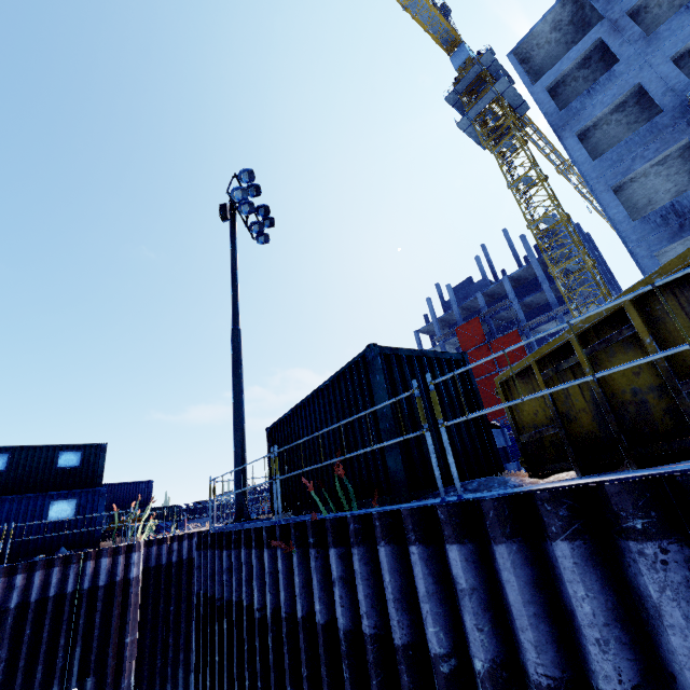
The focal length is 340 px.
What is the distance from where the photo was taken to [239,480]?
9172 millimetres

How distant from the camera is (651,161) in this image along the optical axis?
1541 cm

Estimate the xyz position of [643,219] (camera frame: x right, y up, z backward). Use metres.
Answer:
(13.24, 5.58, -15.33)

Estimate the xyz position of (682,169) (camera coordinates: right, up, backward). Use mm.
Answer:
(16517, 8561, -16859)

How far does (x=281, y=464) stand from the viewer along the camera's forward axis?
935 centimetres

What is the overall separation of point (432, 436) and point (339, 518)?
2.14 metres

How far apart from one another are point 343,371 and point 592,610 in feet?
16.4

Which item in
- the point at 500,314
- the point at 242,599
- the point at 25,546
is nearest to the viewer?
the point at 242,599

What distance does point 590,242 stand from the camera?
5259 cm

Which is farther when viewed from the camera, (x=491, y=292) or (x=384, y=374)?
(x=491, y=292)

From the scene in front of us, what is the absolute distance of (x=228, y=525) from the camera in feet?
27.5

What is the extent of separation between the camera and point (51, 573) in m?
12.7

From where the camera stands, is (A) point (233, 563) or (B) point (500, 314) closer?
(A) point (233, 563)

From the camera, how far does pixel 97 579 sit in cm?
1330

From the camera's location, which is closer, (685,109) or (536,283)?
(685,109)

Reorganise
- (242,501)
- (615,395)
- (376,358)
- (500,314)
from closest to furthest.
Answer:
(615,395)
(376,358)
(242,501)
(500,314)

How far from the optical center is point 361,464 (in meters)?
6.11

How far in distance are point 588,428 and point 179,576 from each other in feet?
69.8

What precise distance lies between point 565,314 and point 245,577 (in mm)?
43486

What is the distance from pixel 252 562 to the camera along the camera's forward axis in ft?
20.7

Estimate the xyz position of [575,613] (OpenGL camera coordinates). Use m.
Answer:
(1.64, -1.92, -2.46)

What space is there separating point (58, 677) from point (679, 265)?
19507 millimetres

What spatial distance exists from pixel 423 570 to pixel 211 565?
255 inches
